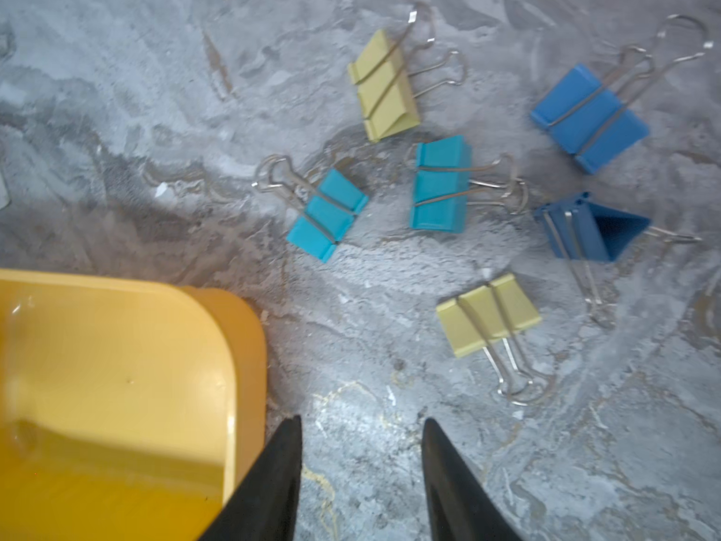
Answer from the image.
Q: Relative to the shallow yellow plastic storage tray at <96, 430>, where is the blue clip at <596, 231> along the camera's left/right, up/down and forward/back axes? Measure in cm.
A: right by 31.6 centimetres / up by 13.7 centimetres / back by 9.5 centimetres
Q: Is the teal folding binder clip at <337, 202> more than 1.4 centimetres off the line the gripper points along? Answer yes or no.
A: yes
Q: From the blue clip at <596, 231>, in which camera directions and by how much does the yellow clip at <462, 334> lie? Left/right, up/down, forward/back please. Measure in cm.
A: left by 5.2 centimetres / down by 5.4 centimetres / forward by 3.7 centimetres
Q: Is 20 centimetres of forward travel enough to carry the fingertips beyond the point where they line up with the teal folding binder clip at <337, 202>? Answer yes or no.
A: yes
